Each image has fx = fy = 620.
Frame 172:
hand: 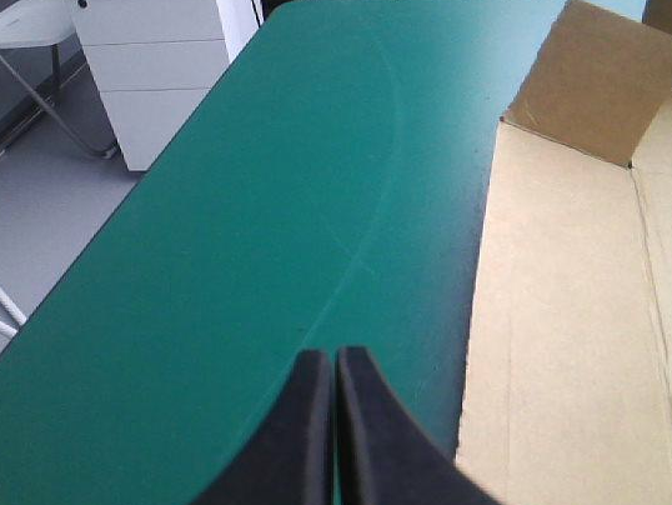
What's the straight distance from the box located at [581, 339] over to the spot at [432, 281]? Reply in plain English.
Straight-line distance, the box located at [581, 339] to the spot at [432, 281]: 0.090 m.
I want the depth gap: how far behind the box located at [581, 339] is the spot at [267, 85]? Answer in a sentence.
The spot at [267, 85] sits deeper in the scene than the box located at [581, 339], by 0.264 m.
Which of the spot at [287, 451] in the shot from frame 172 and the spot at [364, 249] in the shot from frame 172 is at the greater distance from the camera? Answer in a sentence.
Ranking the spot at [287, 451] in the shot from frame 172 and the spot at [364, 249] in the shot from frame 172 by depth, the farther comes out as the spot at [364, 249] in the shot from frame 172.
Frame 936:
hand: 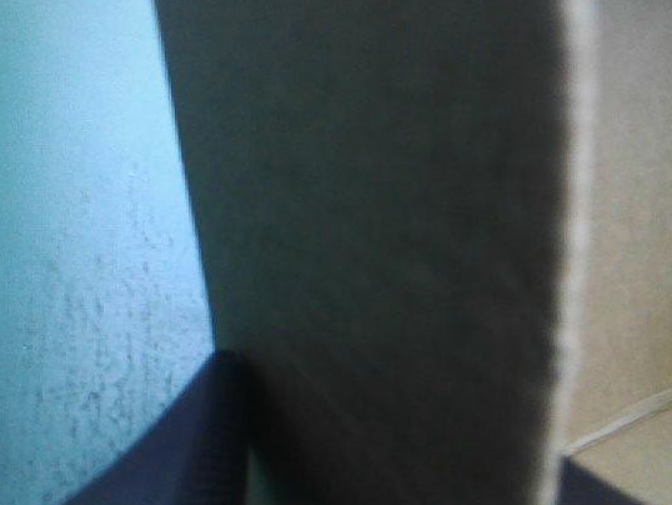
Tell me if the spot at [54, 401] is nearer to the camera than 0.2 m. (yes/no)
No.
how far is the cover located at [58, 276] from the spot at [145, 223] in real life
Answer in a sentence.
From the spot at [145, 223] to the cover located at [58, 276] it is 0.064 m.
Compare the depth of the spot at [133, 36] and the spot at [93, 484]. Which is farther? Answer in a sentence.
Of the spot at [133, 36] and the spot at [93, 484], the camera is farther from the spot at [133, 36].
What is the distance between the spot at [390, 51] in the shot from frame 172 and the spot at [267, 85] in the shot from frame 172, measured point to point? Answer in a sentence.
A string stretched from the spot at [390, 51] in the shot from frame 172 to the spot at [267, 85] in the shot from frame 172 would measure 0.131 m.
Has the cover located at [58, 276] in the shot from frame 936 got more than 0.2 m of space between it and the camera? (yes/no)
Yes.
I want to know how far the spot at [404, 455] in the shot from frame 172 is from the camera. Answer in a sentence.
The distance from the camera to the spot at [404, 455] in the shot from frame 172 is 0.080 m.
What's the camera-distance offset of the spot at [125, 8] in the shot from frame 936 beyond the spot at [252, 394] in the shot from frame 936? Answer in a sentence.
Depth-wise, the spot at [125, 8] in the shot from frame 936 exceeds the spot at [252, 394] in the shot from frame 936 by 0.379 m.
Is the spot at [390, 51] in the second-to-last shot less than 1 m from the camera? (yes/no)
Yes.
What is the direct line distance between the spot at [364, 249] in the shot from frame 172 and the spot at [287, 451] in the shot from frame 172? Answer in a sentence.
distance from the spot at [364, 249] in the shot from frame 172 to the spot at [287, 451] in the shot from frame 172 is roughly 0.330 m
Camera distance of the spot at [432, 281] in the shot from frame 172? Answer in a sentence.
The camera depth at the spot at [432, 281] in the shot from frame 172 is 0.382 m.
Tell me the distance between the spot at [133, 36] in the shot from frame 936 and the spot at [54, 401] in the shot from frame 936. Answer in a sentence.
The segment joining the spot at [133, 36] in the shot from frame 936 and the spot at [54, 401] in the shot from frame 936 has a length of 0.290 m.
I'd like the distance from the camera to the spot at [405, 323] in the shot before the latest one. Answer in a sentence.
The distance from the camera to the spot at [405, 323] in the shot before the latest one is 0.360 m.
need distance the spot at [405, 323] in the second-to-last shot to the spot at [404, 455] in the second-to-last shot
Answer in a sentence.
The estimated distance from the spot at [404, 455] in the second-to-last shot to the spot at [405, 323] in the second-to-last shot is 0.282 m.
